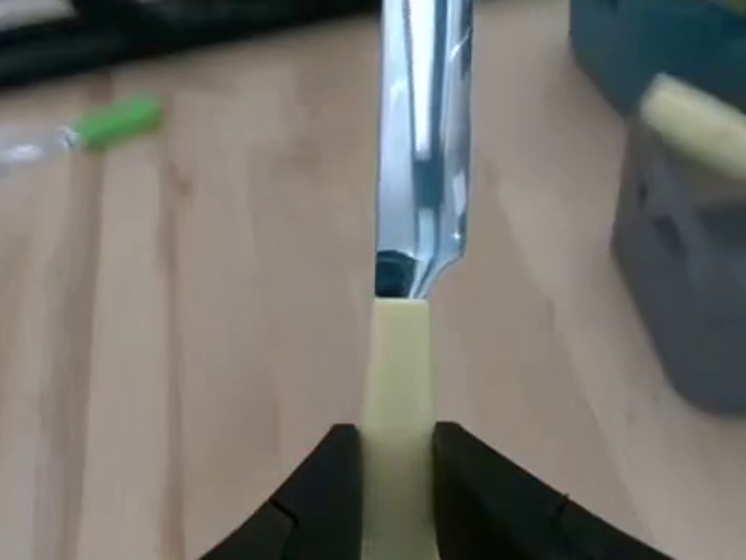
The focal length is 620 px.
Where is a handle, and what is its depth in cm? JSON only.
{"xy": [122, 122], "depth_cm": 42.6}
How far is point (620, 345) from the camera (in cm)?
28.9
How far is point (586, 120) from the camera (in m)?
0.380
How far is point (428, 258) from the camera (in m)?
0.106
